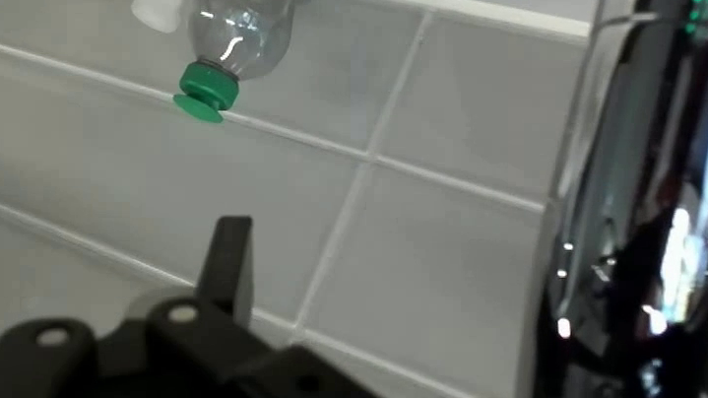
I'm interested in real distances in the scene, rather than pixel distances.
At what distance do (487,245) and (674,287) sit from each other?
0.251 meters

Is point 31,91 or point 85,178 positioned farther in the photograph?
point 31,91

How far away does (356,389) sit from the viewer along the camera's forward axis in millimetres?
91

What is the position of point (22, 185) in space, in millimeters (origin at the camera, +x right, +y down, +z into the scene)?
(-213, -8, 452)

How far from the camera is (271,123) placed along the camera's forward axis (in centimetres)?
42.9

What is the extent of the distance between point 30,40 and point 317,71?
0.713 ft

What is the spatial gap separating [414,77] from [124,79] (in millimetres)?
191

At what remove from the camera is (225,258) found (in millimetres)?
134

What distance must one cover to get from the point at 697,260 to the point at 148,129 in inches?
14.62

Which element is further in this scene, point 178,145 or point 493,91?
point 178,145

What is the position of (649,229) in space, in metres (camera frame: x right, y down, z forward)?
(0.051, 0.005, 0.130)

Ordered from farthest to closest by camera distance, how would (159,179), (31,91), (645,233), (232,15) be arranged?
(31,91), (159,179), (232,15), (645,233)

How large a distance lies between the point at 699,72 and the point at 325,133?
11.79 inches

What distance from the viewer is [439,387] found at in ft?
1.190

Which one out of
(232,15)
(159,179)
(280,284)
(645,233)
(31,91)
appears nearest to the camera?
(645,233)

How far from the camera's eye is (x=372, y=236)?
0.394 m

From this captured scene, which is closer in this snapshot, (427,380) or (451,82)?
(427,380)

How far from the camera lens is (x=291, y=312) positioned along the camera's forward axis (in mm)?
389

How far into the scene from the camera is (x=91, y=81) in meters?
0.469

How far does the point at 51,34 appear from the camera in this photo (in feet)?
1.603

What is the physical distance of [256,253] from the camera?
15.90 inches

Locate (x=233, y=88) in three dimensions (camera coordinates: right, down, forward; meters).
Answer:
(-0.063, -0.058, 0.373)

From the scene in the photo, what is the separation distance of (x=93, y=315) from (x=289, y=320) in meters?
0.118
